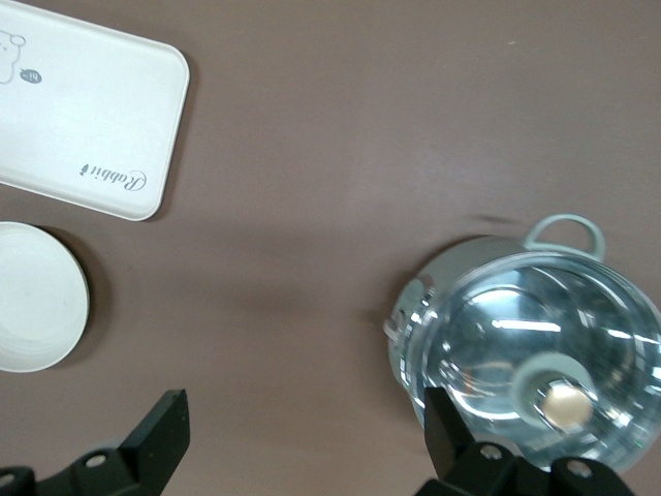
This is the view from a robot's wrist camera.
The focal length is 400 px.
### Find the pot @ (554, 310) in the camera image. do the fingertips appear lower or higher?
Lower.

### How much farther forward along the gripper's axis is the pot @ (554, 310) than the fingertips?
Approximately 24.3 cm.

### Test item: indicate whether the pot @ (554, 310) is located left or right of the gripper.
Right.

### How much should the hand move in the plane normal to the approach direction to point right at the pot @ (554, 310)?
24.2 cm to the right and 3.2 cm down.

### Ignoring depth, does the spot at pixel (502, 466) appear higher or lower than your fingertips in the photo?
Lower.

